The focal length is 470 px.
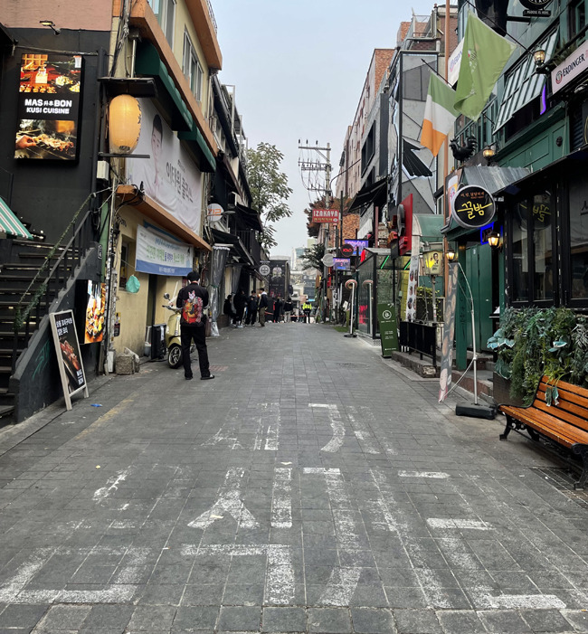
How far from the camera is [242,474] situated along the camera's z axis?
448cm

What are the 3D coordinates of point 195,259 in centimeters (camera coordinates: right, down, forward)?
(-351, -207, 1692)

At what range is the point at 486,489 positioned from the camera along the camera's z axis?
14.1 ft

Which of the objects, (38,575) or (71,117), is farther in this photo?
(71,117)

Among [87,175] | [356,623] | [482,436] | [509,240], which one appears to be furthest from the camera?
[87,175]

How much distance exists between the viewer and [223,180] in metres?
21.0

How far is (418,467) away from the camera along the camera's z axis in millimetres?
4844

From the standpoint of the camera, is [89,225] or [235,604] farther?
[89,225]

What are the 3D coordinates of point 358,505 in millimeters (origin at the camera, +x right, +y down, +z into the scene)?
(529, 1539, 3873)

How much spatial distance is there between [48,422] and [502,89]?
1114 centimetres

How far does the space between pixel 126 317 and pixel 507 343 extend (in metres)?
7.92

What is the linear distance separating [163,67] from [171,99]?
3.08 feet

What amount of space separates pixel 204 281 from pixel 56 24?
10.5 m

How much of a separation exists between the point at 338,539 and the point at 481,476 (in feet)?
6.66

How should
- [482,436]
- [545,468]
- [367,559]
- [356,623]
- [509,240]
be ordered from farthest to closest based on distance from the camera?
[509,240] > [482,436] > [545,468] > [367,559] > [356,623]

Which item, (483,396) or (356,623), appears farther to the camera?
(483,396)

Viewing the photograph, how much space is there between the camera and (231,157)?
1044 inches

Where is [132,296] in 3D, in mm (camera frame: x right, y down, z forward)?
(-3806, -490, 11164)

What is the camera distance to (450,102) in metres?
8.98

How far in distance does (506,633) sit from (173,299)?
10125 mm

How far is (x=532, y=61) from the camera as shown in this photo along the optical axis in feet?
30.3

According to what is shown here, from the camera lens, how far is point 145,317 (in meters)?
12.4

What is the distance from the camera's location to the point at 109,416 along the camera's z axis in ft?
21.4
